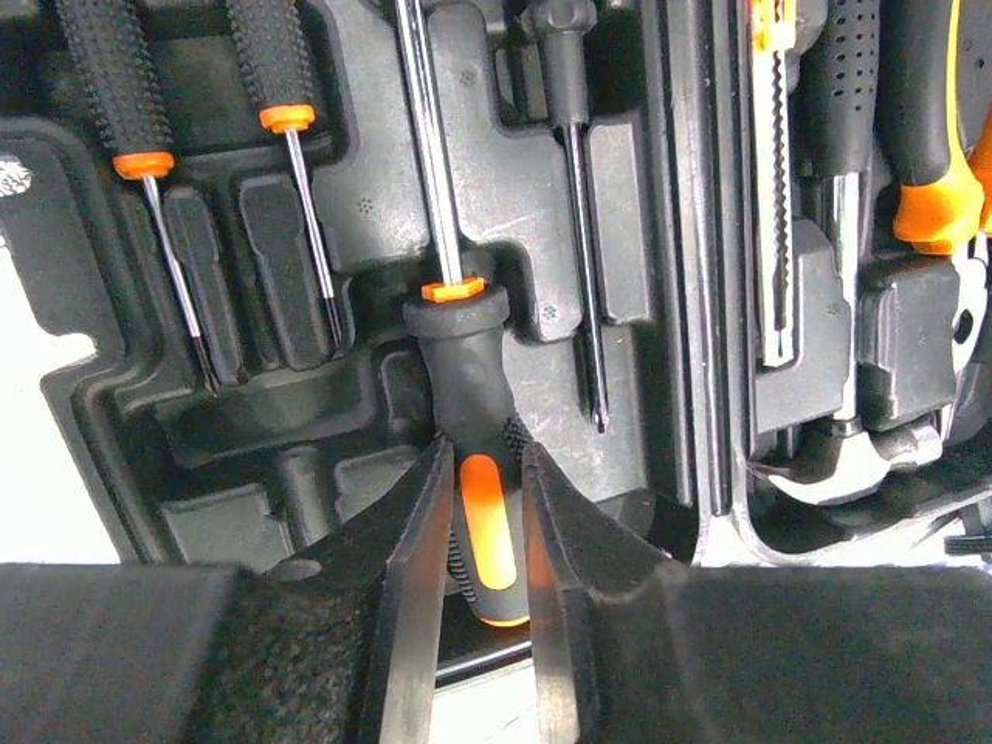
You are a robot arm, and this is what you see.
Is the strip of image to the left of the black-and-orange handle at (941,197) narrower than the strip to its right?
=> no
If a crop mistakenly cut the black-and-orange handle out of the photo, which half was kept, right or left?
=> left
